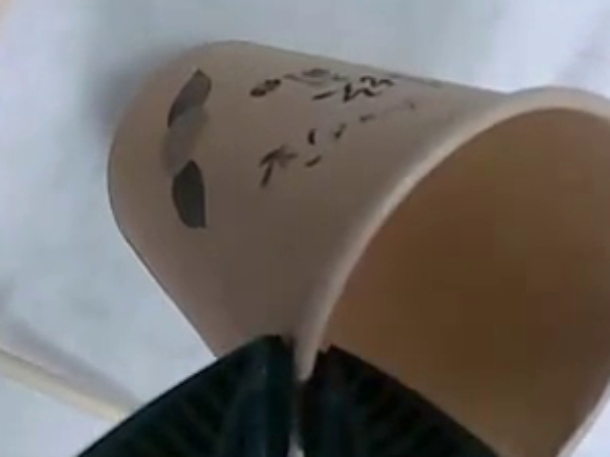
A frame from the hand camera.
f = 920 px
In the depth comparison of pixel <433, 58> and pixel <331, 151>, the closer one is pixel <331, 151>.
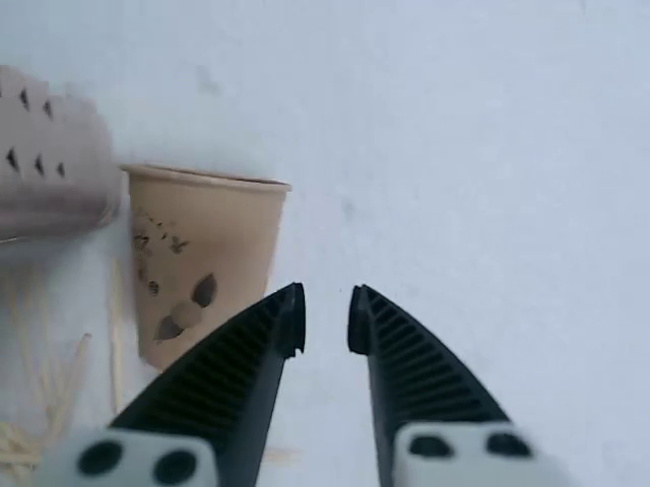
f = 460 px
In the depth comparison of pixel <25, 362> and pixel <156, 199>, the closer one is pixel <156, 199>.
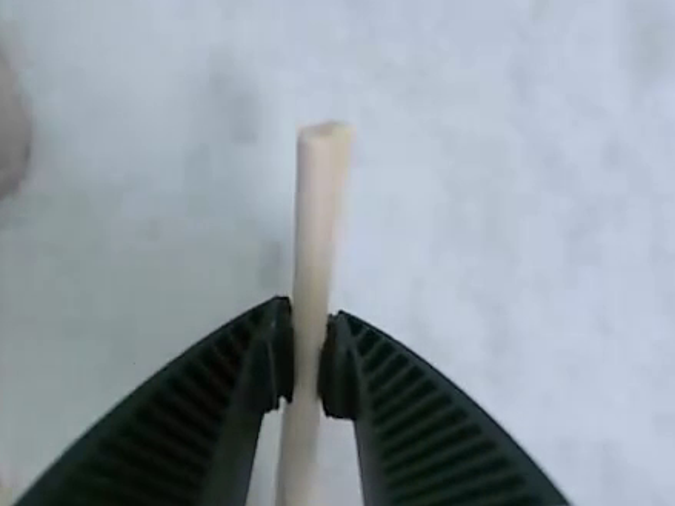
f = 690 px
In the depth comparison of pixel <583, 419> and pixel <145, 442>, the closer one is pixel <145, 442>.
